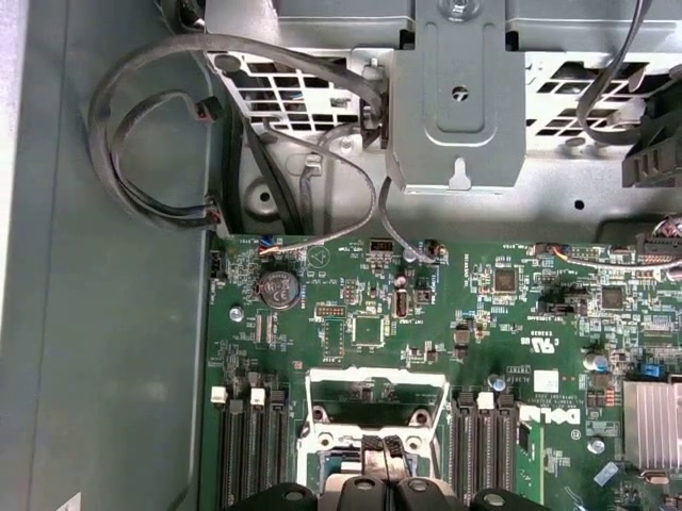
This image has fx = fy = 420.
Pick the nearer of the spot at pixel (187, 118) and the spot at pixel (436, 213).
spot at pixel (187, 118)
Am I right that the spot at pixel (326, 39) is closer to the camera than the spot at pixel (293, 358), or not?
Yes
Along the viewing direction, how far away is the spot at pixel (360, 279)? Give it in cm. Number only.
23.2
What's the distance from my viewpoint to the spot at pixel (456, 443)? Give it in cm. Number only.
22.1
